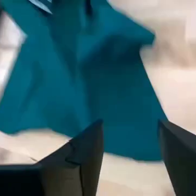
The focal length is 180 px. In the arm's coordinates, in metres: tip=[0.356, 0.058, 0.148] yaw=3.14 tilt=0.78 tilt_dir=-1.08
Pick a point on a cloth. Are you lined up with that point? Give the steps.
Cloth: at (79, 71)
Going straight down, the gripper lands at: (171, 141)
Error right in the picture ≈ -0.158 m
Error up in the picture ≈ 0.134 m
Picture right, in the arm's axes = (cos(yaw), sin(yaw)) = (cos(3.14), sin(3.14)) = (-1.000, 0.002)
Picture up, in the arm's axes = (-sin(yaw), cos(yaw)) = (-0.002, -1.000)
Move = error right × picture right + error up × picture up = -0.158 × (-1.000, 0.002) + 0.134 × (-0.002, -1.000) = (0.158, -0.134) m
Goal = tip + move = (0.356, 0.058) + (0.158, -0.134) = (0.514, -0.076) m
Length of the move = √(0.158² + (-0.134)²) = 0.207 m
Lined up (within 0.02 m)? 0.207 ≥ 0.02, so no
